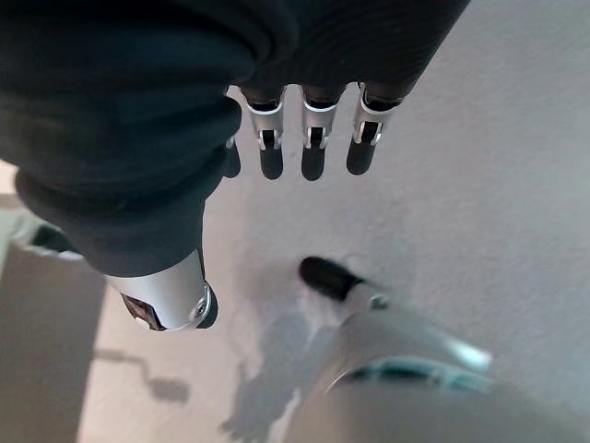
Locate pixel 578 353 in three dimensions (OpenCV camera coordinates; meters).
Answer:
(0.562, 0.225, 0.539)

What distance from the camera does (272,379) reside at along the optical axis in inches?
22.64

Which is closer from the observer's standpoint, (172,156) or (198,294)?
(172,156)

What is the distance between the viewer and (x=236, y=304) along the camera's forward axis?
61.1 centimetres

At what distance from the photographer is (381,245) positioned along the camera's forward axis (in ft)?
2.017

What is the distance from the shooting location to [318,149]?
0.628 ft

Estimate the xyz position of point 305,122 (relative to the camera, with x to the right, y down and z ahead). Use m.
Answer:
(0.015, -0.066, 0.173)

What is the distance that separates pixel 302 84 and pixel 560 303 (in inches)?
28.75

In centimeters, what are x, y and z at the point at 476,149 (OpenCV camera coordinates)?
(42.6, -18.6, 63.5)

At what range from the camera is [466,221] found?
23.92 inches

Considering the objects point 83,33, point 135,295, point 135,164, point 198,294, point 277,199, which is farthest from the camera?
point 277,199

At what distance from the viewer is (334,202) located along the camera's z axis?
64.4 centimetres

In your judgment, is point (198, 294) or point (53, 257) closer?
point (198, 294)

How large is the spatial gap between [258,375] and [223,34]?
0.611 meters

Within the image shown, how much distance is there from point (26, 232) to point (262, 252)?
0.453m

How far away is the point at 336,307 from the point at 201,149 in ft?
1.793

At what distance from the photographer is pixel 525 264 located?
1.902ft

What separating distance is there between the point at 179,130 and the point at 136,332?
67.1 cm

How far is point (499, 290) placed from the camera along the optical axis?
576mm

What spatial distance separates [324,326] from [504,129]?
0.578 m

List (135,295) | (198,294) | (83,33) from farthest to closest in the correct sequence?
(198,294) > (135,295) > (83,33)

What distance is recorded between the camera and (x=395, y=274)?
60.1 cm

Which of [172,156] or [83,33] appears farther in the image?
[172,156]
